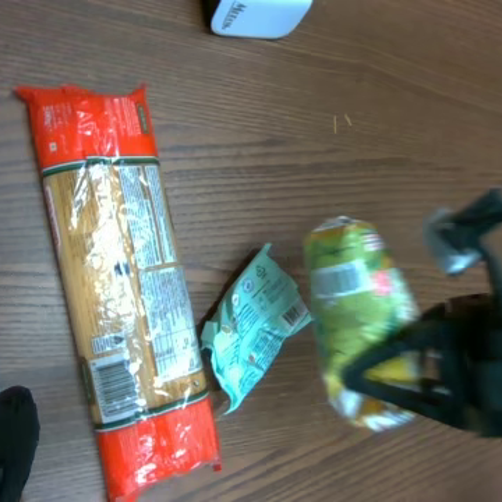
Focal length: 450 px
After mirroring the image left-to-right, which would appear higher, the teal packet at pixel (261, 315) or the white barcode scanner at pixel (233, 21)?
The white barcode scanner
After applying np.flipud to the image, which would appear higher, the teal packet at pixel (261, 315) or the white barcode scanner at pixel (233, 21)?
The teal packet
